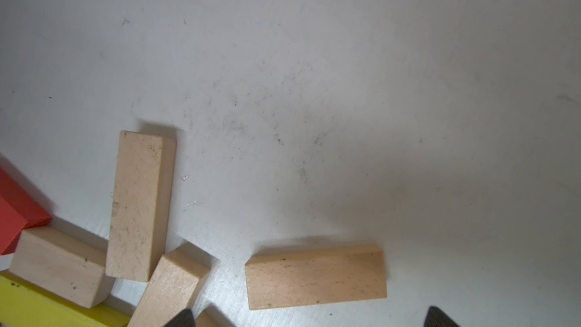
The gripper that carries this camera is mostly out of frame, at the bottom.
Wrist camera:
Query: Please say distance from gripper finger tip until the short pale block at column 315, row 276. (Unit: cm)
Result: 5.7 cm, roughly.
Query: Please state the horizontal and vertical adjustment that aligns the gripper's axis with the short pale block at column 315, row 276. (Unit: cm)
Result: It's 0.7 cm to the right and 2.5 cm down.
